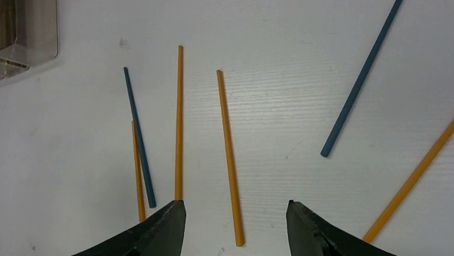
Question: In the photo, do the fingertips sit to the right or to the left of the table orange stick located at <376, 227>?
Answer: Left

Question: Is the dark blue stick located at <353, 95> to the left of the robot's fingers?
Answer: Nope

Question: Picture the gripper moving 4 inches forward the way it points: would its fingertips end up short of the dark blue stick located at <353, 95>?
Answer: Yep

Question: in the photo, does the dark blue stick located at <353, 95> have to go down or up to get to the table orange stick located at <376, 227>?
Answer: Down

